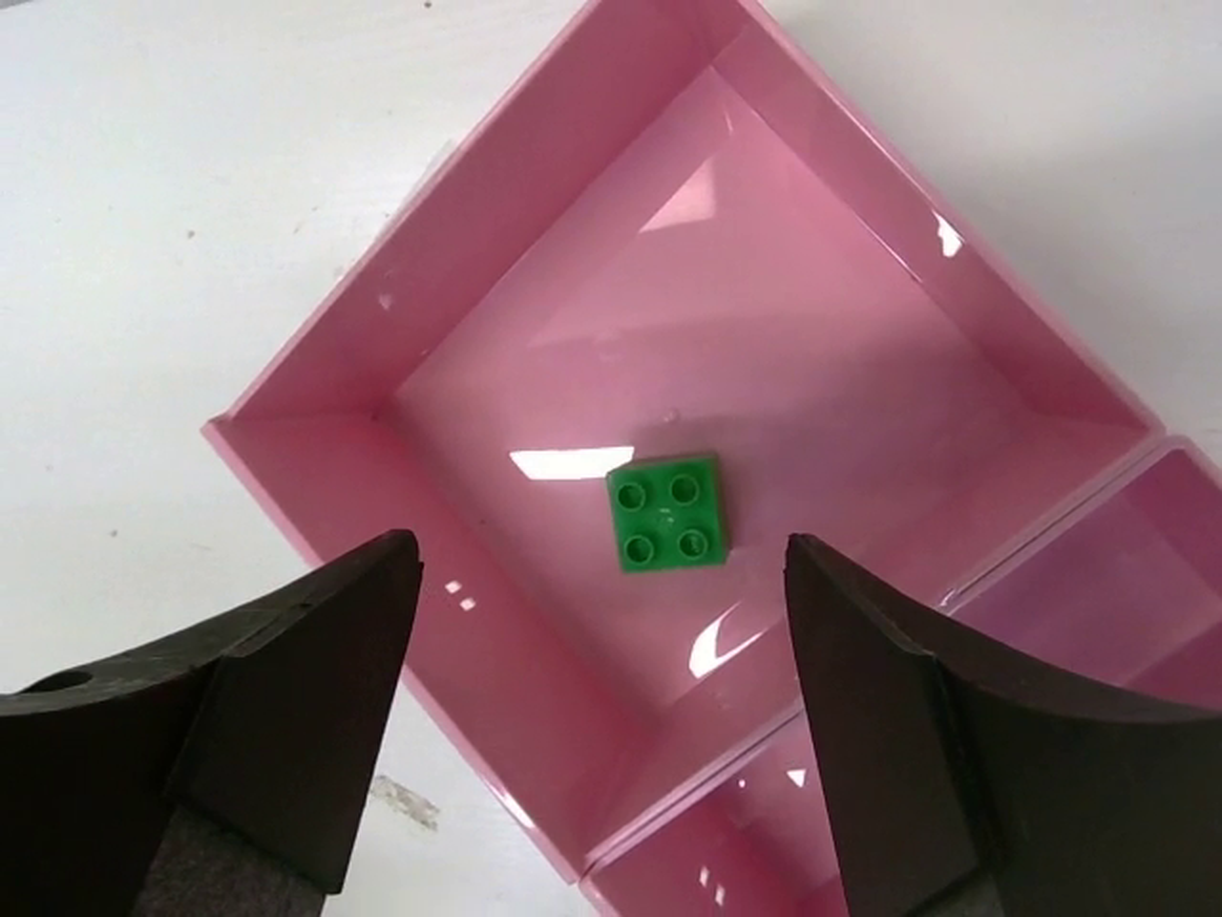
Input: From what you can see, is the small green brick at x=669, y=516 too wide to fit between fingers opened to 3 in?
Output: No
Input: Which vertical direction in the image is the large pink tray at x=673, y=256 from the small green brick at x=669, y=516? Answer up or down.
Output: Up
